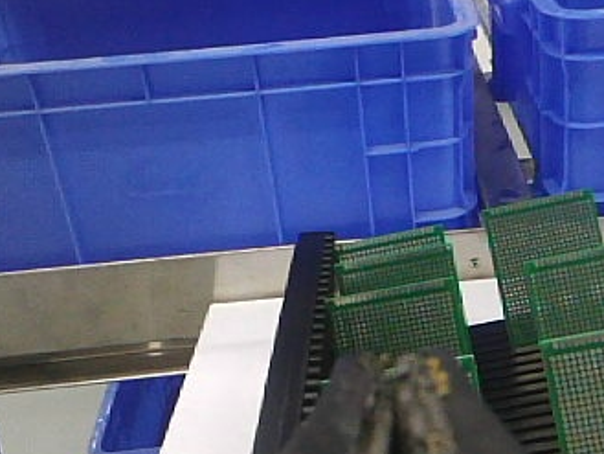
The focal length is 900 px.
The distance between the camera and the rack at pixel <283, 375> comes out to 36 cm.
The distance between the camera and the surface at <483, 181> comes out to 67 cm.
The distance between the camera and the surface at <536, 287> comes out to 40 cm.
The distance between the camera and the surface at <325, 318> comes out to 40 cm.
The distance between the camera and the surface at <487, 74> comes out to 87 cm.
